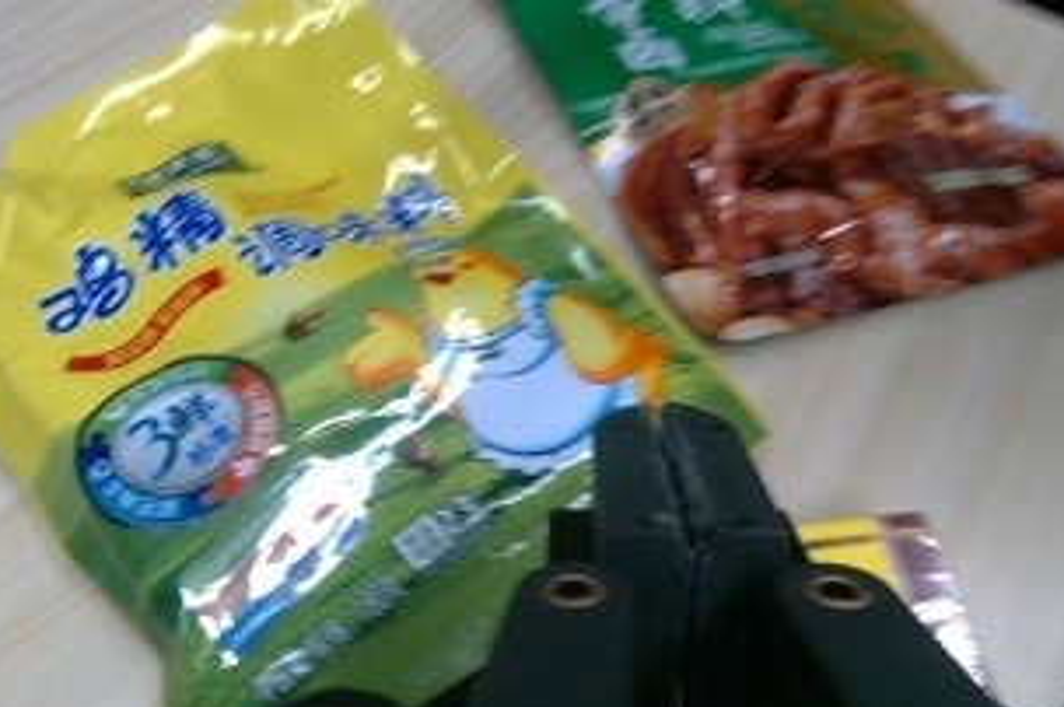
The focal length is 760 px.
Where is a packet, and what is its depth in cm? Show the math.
Location: (278, 330)
Edges: (53, 530), (551, 198)
Apparent span = sqrt((551 - 53)^2 + (530 - 198)^2) = 599 px
Physical span: about 14.5 cm
Distance from the camera = focal length * physical span / apparent span = 760 * 14.5 / 599 = 18.4 cm
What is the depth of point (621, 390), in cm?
17.7
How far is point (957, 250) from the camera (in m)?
0.229
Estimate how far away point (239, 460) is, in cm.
15.5
